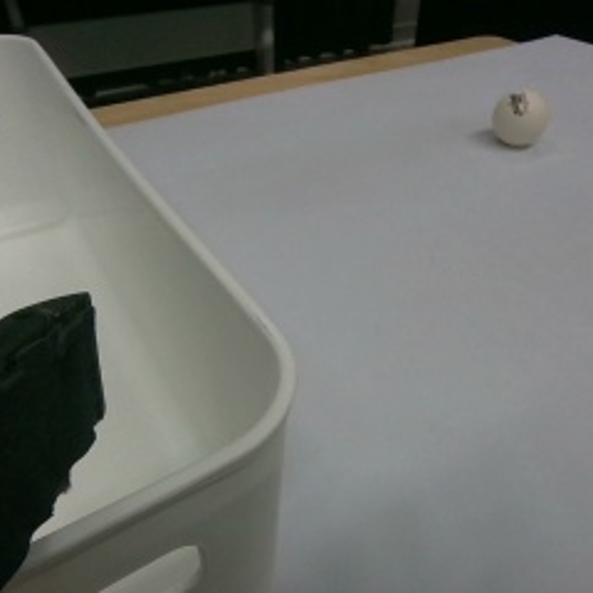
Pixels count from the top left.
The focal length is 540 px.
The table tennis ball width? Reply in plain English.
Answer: The table tennis ball is roughly 1.5 in across.
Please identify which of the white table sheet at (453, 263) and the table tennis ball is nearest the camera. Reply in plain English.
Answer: Of the white table sheet and the table tennis ball, the lower depth value goes to the white table sheet.
